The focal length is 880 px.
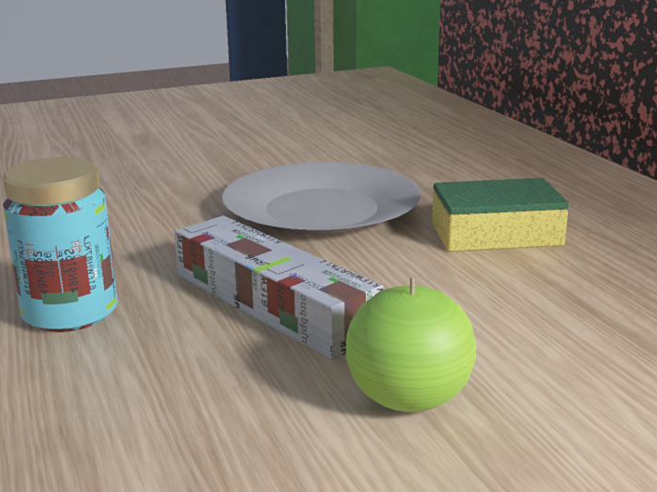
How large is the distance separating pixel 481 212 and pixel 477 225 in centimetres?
1.1

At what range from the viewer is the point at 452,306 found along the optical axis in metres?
0.485

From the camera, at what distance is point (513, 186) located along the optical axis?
2.415 feet

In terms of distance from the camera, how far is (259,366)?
1.802 ft

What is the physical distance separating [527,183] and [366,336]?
1.050 feet

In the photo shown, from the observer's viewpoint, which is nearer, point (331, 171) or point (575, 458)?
point (575, 458)

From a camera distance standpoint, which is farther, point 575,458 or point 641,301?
point 641,301

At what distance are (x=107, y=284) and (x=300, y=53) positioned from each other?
6.959 feet

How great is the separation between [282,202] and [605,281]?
0.297 m

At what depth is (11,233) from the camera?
0.568 meters

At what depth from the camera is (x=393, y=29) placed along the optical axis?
2.268m

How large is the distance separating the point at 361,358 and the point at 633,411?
0.159 m

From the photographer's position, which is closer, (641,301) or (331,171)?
(641,301)

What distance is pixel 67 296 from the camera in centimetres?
57.7

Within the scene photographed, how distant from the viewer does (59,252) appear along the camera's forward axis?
1.852 feet

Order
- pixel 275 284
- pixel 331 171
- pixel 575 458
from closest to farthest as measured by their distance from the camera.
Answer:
pixel 575 458 → pixel 275 284 → pixel 331 171

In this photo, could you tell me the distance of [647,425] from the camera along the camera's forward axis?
19.14 inches

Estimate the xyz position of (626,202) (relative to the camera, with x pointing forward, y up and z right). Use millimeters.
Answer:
(805, 39, 272)

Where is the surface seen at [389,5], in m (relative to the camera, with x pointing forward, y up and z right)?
(2.239, 0.614, 0.156)

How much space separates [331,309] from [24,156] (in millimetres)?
551

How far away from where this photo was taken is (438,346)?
18.36 inches

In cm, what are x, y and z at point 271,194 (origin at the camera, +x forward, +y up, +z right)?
(81.8, 4.8, -5.3)

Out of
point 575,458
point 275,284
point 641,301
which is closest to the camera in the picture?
point 575,458
